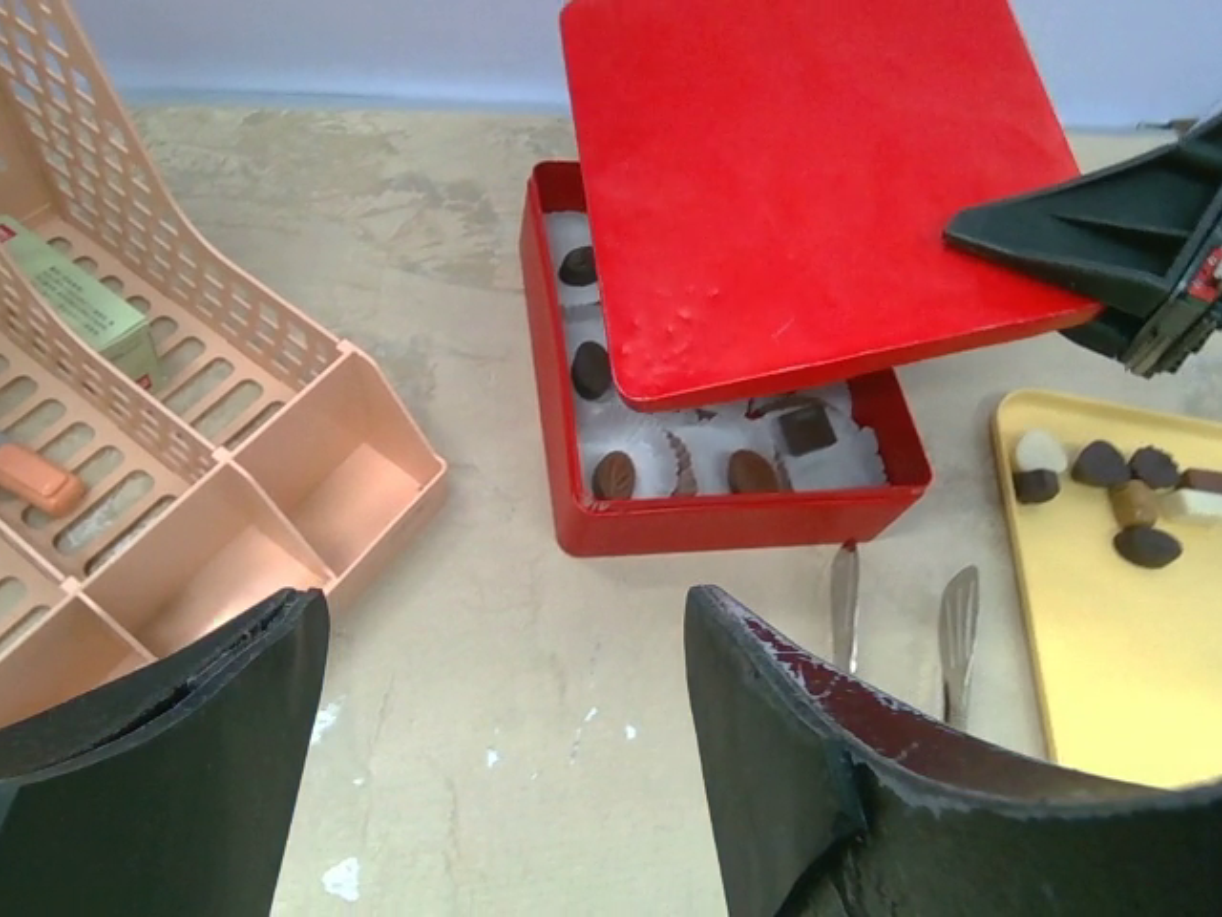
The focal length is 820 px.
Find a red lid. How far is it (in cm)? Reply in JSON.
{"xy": [795, 125], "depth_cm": 35.8}
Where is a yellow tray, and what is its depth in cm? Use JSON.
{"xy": [1190, 650], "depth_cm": 47.9}
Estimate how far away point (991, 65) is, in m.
0.350
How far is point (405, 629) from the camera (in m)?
0.427
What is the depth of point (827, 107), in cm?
35.8
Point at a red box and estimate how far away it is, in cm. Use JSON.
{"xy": [751, 520], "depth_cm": 44.1}
